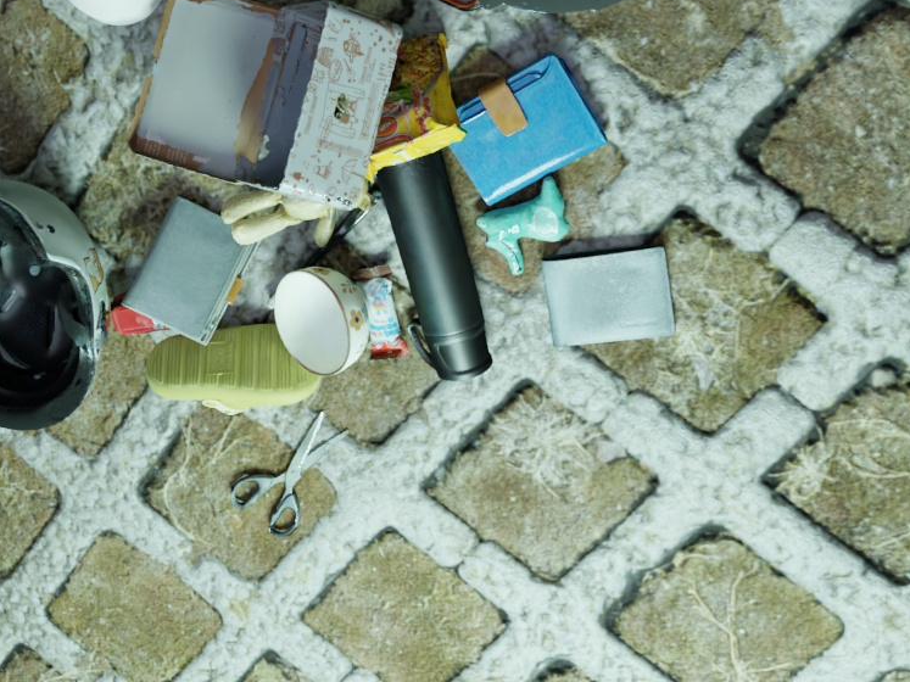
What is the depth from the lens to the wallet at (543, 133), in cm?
105.9
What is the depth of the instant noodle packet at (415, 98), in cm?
104.0
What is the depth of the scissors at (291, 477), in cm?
127.4
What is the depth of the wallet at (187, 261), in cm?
117.8
